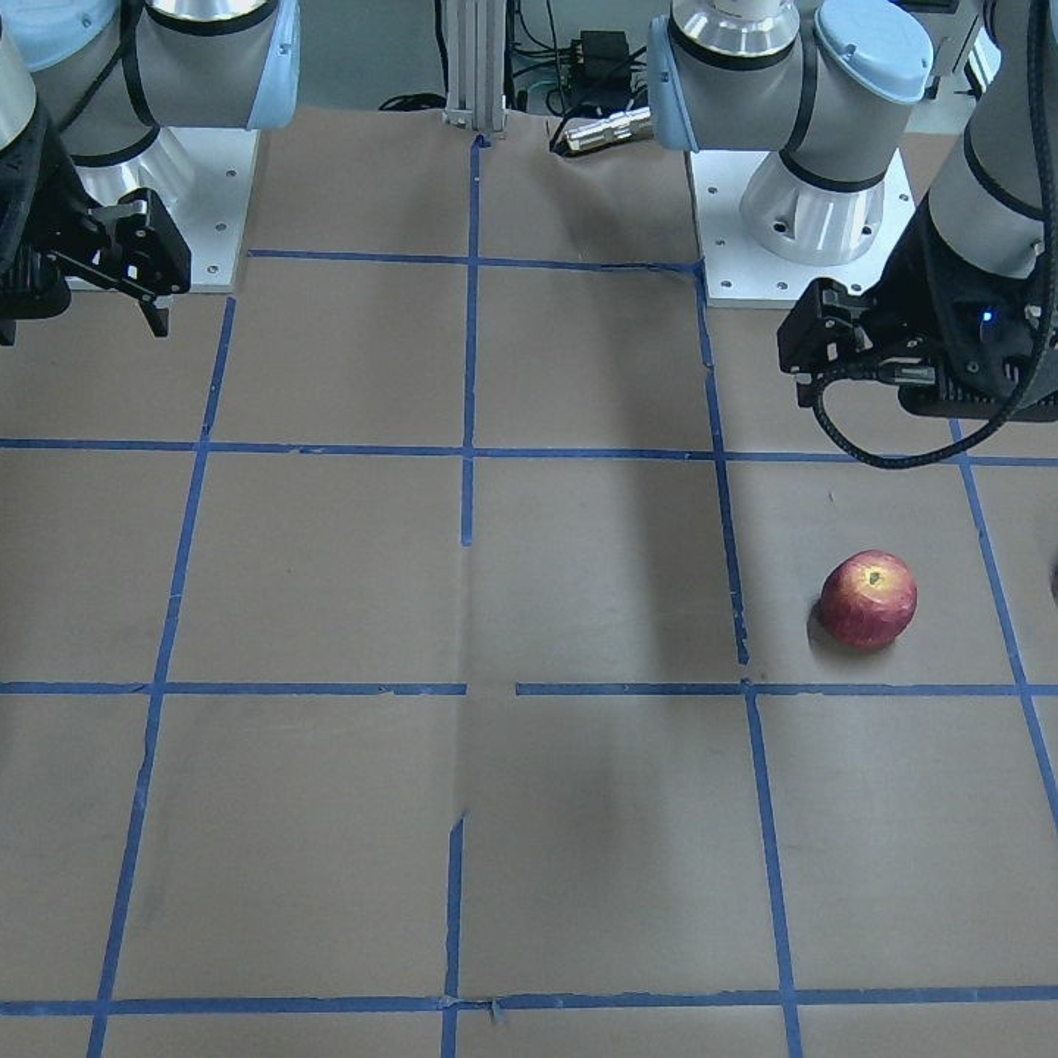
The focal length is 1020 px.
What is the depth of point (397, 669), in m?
0.86
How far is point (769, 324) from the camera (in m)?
1.07
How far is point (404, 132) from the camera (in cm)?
118.2
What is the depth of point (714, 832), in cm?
80.2
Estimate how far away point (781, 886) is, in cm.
78.4
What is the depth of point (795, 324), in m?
0.59
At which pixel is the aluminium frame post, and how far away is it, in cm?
(475, 30), 108.8 cm
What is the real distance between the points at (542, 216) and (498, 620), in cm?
49.9
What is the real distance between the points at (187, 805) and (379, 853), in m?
0.16
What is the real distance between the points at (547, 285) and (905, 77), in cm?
39.0
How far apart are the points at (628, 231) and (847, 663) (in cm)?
52.6
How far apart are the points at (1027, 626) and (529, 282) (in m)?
0.59
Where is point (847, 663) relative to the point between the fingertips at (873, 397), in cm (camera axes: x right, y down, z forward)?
4.9, 19.8, 22.5
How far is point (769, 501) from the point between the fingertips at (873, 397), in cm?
30.6
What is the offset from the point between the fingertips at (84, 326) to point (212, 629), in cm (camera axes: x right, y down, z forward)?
0.2, 20.8, 23.7
